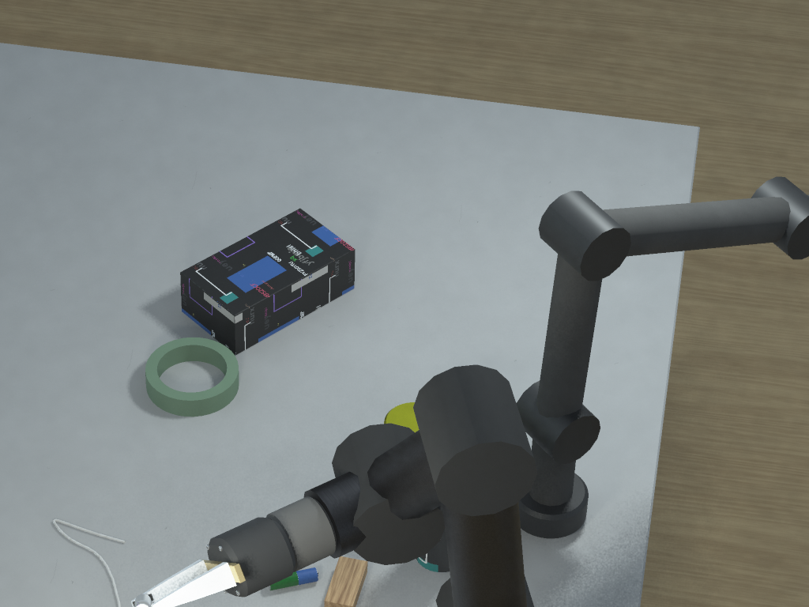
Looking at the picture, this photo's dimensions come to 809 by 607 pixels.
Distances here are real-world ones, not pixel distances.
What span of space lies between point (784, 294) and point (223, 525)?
6.099ft

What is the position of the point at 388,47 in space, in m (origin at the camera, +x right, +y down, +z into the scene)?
(-0.030, -0.478, 4.811)

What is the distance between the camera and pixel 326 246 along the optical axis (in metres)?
2.910

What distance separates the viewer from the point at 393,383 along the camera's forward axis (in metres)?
2.833

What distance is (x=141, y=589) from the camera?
102.18 inches

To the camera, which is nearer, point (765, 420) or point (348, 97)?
point (348, 97)

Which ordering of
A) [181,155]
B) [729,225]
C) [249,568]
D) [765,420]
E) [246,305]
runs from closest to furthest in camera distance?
[249,568], [729,225], [246,305], [181,155], [765,420]

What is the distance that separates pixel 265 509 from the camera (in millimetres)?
2684

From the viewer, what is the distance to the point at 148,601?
2253mm

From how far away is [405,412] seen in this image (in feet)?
8.657

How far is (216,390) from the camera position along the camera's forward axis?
9.124 feet

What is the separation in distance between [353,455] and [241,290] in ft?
1.786

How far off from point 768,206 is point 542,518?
392mm

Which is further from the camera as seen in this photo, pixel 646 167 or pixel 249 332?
pixel 646 167

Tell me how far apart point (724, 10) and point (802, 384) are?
3.421ft

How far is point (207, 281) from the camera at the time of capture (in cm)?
286.0

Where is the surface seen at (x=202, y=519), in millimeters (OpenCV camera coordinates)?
(-209, 224, 2670)
